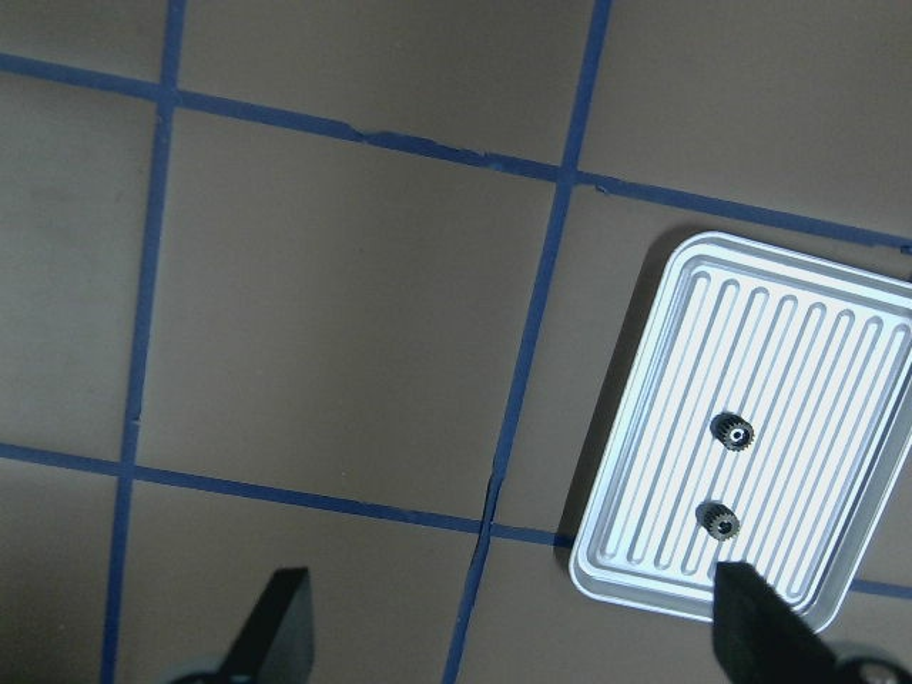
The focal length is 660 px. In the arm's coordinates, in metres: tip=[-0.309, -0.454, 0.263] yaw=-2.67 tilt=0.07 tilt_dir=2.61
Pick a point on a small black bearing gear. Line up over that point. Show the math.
Small black bearing gear: pixel (733, 431)
Going straight down, the gripper lands at: (461, 360)
Gap right in the picture ≈ 0.177 m
Gap up in the picture ≈ -0.052 m
Picture right, in the arm's axes = (cos(yaw), sin(yaw)) = (cos(-2.67), sin(-2.67)) = (-0.891, -0.454)
Picture up, in the arm's axes = (-sin(yaw), cos(yaw)) = (0.454, -0.891)
Move = gap right × picture right + gap up × picture up = 0.177 × (-0.891, -0.454) + (-0.052) × (0.454, -0.891) = (-0.181, -0.034) m
Goal = tip + move = (-0.309, -0.454) + (-0.181, -0.034) = (-0.490, -0.488) m
Length of the move = √((-0.181)² + (-0.034)²) = 0.184 m
Lined up before the move (within 0.02 m)? 0.184 ≥ 0.02, so no
